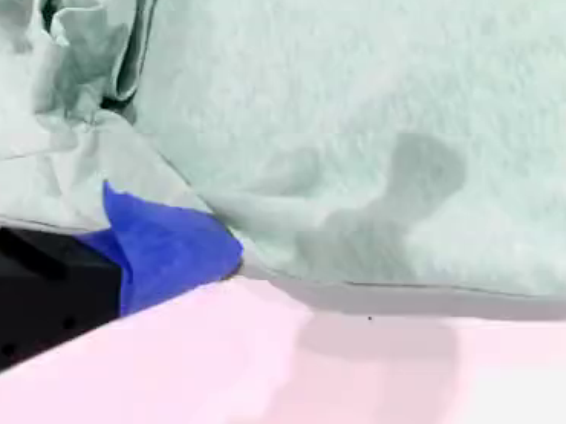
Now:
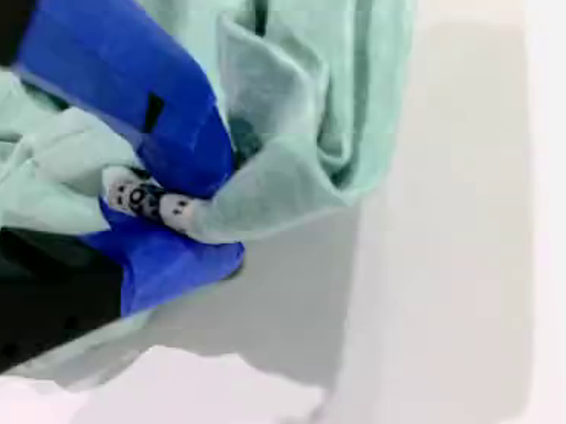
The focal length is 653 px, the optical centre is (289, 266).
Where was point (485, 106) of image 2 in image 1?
out of view
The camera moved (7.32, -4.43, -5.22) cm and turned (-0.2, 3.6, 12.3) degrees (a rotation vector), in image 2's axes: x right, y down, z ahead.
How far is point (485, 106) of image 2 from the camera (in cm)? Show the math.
In image 1: out of view, so can't triangulate
Depth ≈ 16.9 cm
